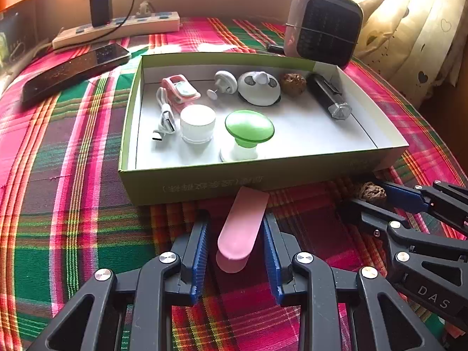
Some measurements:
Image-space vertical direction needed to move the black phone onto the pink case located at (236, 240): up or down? Down
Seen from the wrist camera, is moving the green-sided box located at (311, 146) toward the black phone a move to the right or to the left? Left
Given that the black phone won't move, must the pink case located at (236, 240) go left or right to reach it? Left
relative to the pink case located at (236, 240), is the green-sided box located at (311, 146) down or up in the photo Up
